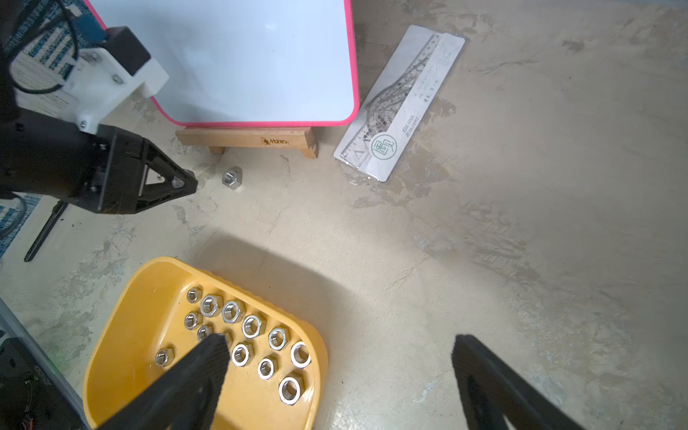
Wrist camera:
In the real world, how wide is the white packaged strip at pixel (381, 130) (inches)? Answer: 3.1
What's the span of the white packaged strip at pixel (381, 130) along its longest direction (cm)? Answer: 21.1
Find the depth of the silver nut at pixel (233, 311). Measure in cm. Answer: 30.4
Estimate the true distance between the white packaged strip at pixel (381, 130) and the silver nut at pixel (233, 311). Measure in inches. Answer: 11.2
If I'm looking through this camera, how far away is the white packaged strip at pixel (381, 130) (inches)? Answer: 12.3
